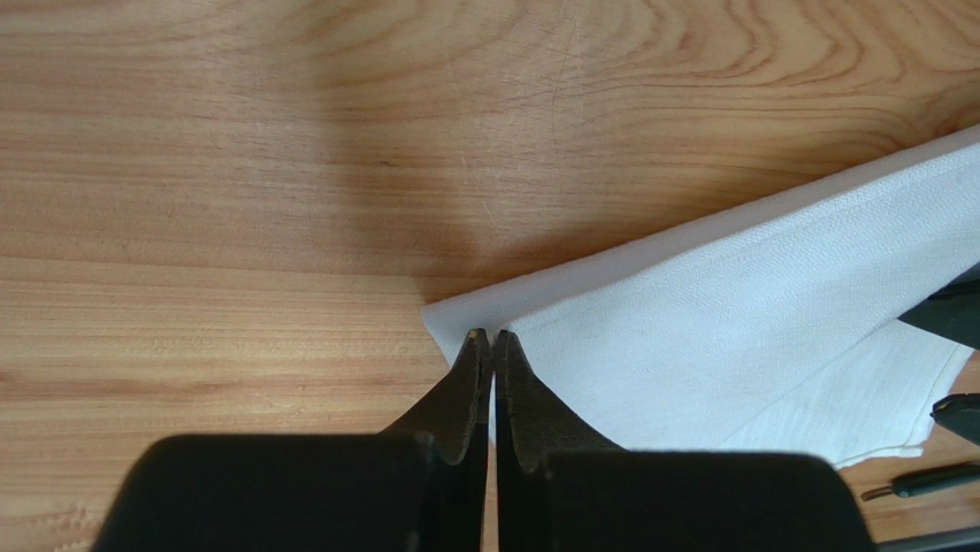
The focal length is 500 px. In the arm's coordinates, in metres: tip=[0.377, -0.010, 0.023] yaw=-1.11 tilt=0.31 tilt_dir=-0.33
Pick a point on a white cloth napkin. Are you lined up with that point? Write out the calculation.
White cloth napkin: pixel (712, 336)
Where the gripper would land: (486, 316)
Gap right in the picture ≈ 0.089 m
Gap up in the picture ≈ -0.027 m
Picture right, in the arm's axes = (cos(yaw), sin(yaw)) = (cos(-1.11), sin(-1.11)) = (0.445, -0.896)
Picture up, in the arm's axes = (-sin(yaw), cos(yaw)) = (0.896, 0.445)
Move = gap right × picture right + gap up × picture up = 0.089 × (0.445, -0.896) + (-0.027) × (0.896, 0.445) = (0.015, -0.092) m
New position = tip + move = (0.377, -0.010) + (0.015, -0.092) = (0.392, -0.102) m
Distance to move = √(0.015² + (-0.092)²) = 0.093 m
Lined up (within 0.02 m)? 0.093 ≥ 0.02, so no
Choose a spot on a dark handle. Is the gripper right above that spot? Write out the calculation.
Dark handle: pixel (924, 482)
Where the gripper would land: (486, 316)
Gap right in the picture ≈ 0.334 m
Gap up in the picture ≈ -0.234 m
Picture right, in the arm's axes = (cos(yaw), sin(yaw)) = (cos(-1.11), sin(-1.11)) = (0.445, -0.896)
Picture up, in the arm's axes = (-sin(yaw), cos(yaw)) = (0.896, 0.445)
Move = gap right × picture right + gap up × picture up = 0.334 × (0.445, -0.896) + (-0.234) × (0.896, 0.445) = (-0.061, -0.403) m
New position = tip + move = (0.377, -0.010) + (-0.061, -0.403) = (0.316, -0.413) m
Distance to move = √((-0.061)² + (-0.403)²) = 0.408 m
Lined up (within 0.02 m)? 0.408 ≥ 0.02, so no
